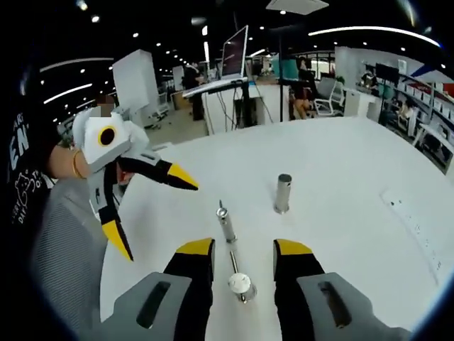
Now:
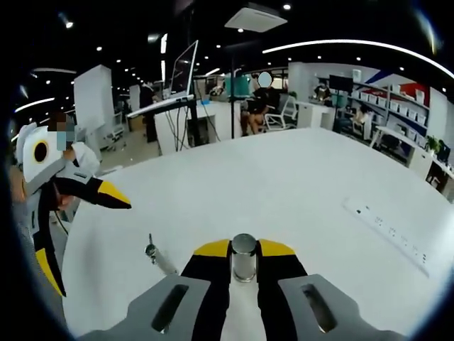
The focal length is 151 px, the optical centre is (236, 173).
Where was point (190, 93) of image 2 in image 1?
[244, 75]
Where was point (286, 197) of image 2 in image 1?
[333, 180]
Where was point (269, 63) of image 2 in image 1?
[315, 46]
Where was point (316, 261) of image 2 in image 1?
[351, 240]
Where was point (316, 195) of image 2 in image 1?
[358, 183]
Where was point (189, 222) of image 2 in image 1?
[249, 193]
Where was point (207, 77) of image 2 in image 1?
[252, 57]
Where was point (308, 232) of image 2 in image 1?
[349, 214]
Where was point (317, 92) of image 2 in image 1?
[364, 80]
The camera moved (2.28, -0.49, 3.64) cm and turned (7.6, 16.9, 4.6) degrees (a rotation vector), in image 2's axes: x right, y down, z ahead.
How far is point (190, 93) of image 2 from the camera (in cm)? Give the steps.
Match in image 1: (244, 75)
Lens distortion: too large to triangulate
Estimated depth ≈ 50.6 cm
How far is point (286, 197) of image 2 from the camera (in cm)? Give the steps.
Match in image 1: (333, 180)
Lens distortion: too large to triangulate
Estimated depth ≈ 27.5 cm
